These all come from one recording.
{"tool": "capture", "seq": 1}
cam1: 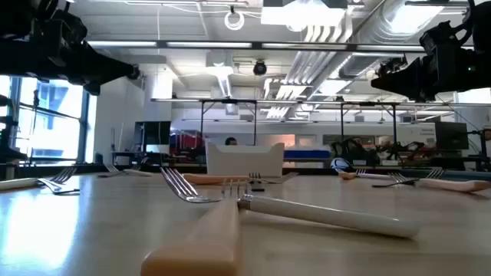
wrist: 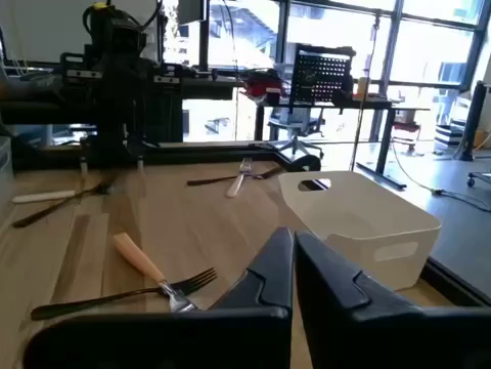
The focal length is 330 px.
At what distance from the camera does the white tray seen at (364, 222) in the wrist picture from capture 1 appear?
0.481 m

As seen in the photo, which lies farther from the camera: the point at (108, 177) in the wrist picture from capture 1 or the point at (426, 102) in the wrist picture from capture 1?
the point at (426, 102) in the wrist picture from capture 1

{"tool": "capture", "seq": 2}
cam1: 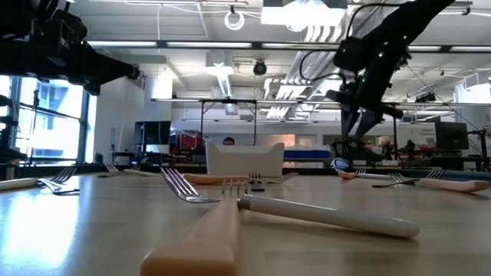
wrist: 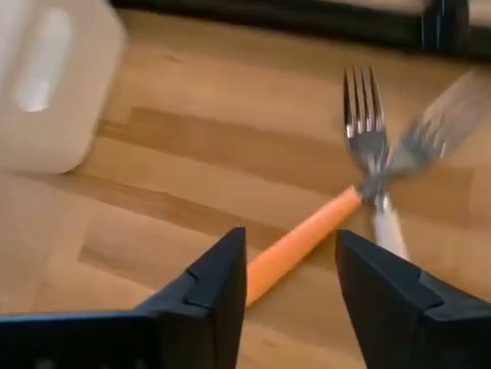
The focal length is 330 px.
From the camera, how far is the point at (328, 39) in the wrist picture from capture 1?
3.922 m

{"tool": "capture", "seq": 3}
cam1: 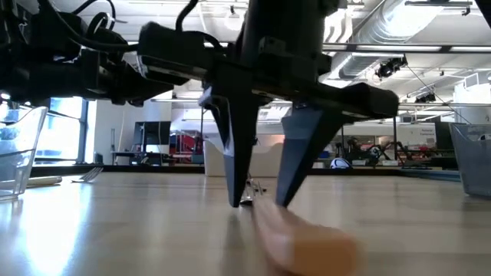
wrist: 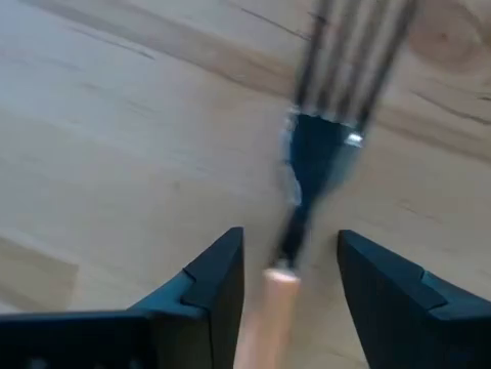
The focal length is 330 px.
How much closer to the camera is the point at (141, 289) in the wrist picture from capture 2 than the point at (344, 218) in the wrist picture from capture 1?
0.290 m

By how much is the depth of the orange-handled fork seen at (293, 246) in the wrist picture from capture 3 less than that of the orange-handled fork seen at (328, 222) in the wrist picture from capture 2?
0.083 m

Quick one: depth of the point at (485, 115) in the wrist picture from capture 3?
0.092 m

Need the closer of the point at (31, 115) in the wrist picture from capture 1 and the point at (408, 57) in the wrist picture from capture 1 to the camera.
the point at (31, 115) in the wrist picture from capture 1

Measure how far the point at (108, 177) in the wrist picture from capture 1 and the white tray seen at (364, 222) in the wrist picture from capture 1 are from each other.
0.479 m

